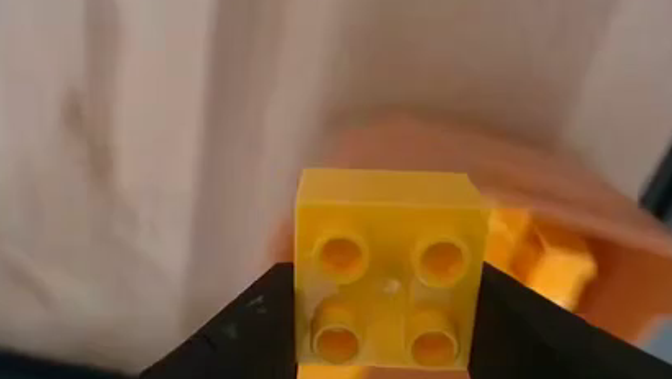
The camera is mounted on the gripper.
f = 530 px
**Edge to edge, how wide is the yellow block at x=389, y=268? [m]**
I'd estimate 0.031 m.

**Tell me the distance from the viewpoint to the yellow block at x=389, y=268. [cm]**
It's roughly 8.9 cm from the lens.

